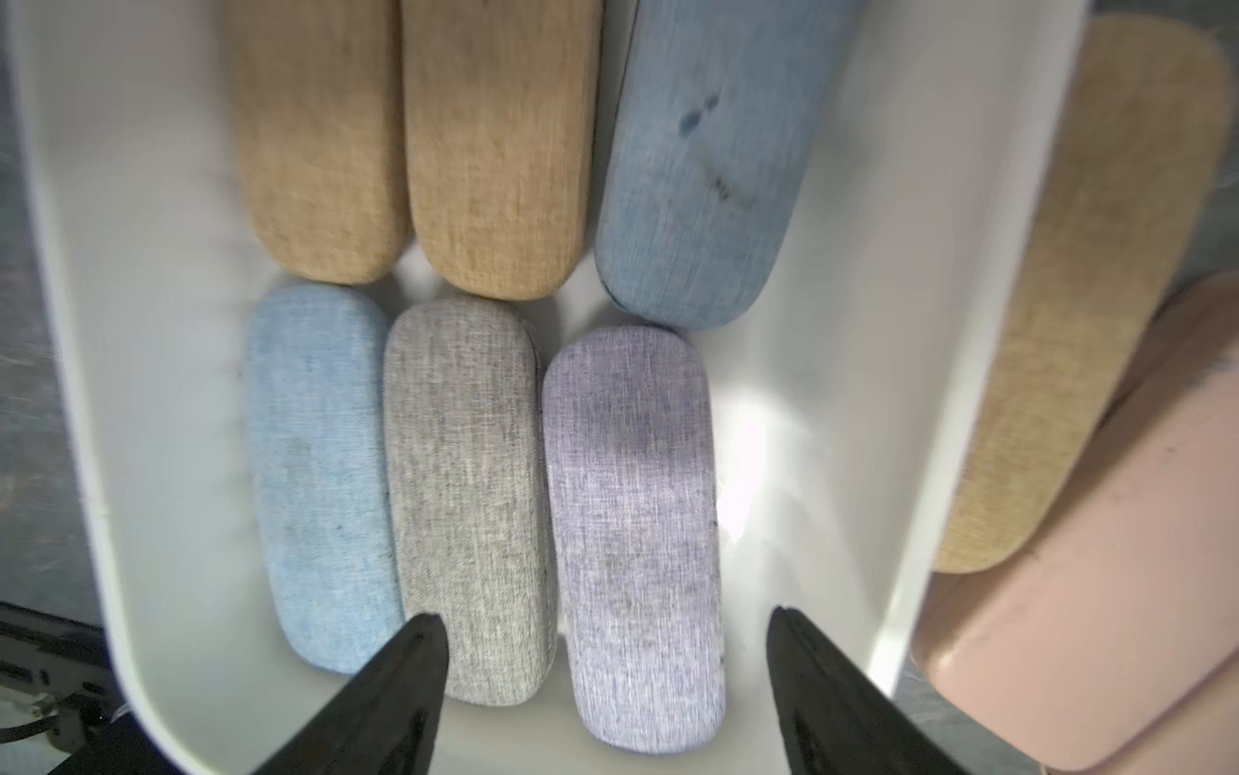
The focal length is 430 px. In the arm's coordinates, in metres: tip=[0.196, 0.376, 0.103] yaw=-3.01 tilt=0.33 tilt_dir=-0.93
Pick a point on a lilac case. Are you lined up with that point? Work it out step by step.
Lilac case: at (634, 524)
Spot straight below the gripper: (638, 514)
Offset right in the picture ≈ -0.002 m
Offset up in the picture ≈ -0.004 m
Picture right, in the arm's axes = (cos(yaw), sin(yaw)) = (cos(-3.01), sin(-3.01)) = (-0.991, -0.131)
Picture up, in the arm's axes = (-sin(yaw), cos(yaw)) = (0.131, -0.991)
Move = offset right × picture right + offset up × picture up = -0.002 × (-0.991, -0.131) + (-0.004) × (0.131, -0.991) = (0.001, 0.004) m
New position = tip + move = (0.196, 0.376) + (0.001, 0.004) = (0.197, 0.380) m
Length of the move = √(0.001² + 0.004²) = 0.004 m
Lined up (within 0.02 m)? 0.004 < 0.02, so yes
